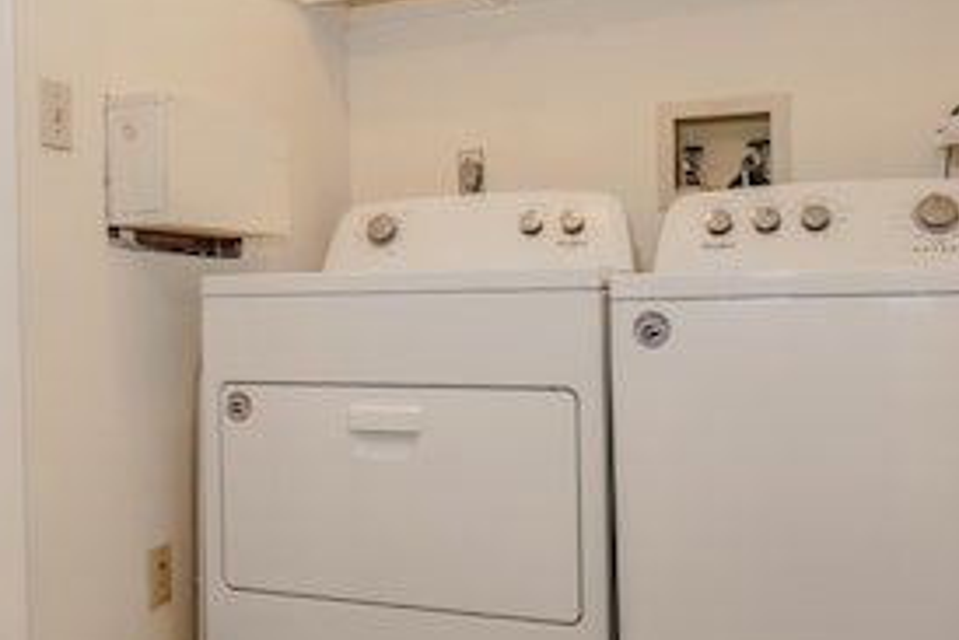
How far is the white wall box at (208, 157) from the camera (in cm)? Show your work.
Opposite edges: (103, 166), (289, 166)
Actual size: about 31.8 cm
Size in the image = 289 - 103 = 186 px
Focal length: about 950 px
Depth = focal length * actual size / size in the image = 950 * 31.8 / 186 = 162.4 cm
